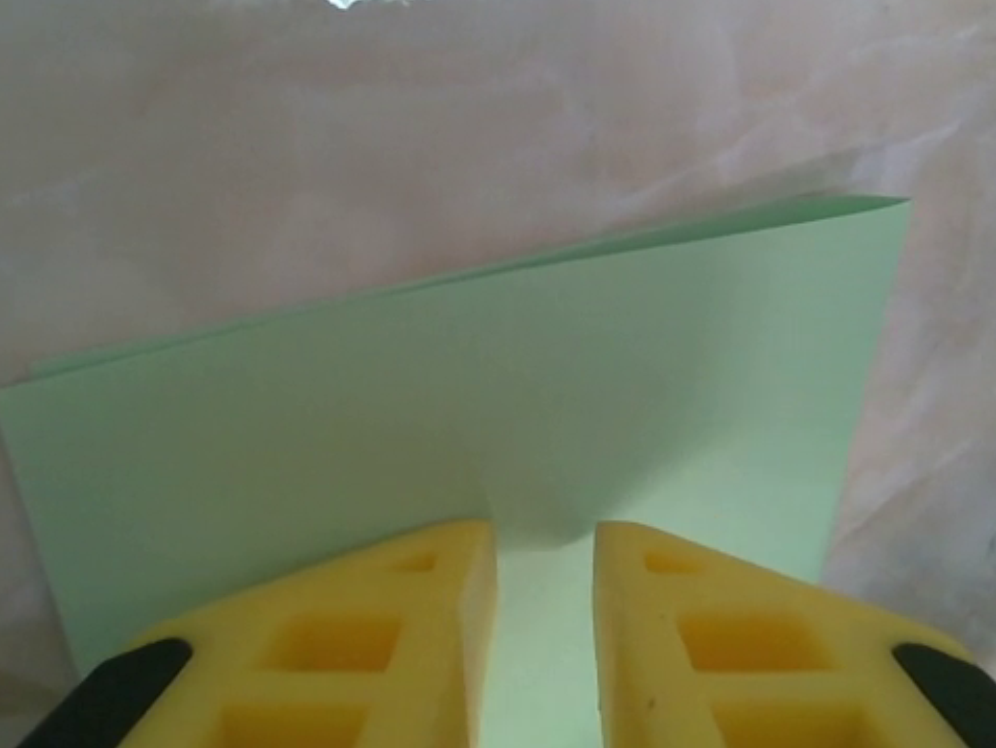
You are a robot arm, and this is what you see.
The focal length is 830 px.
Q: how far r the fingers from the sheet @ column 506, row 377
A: 24 mm
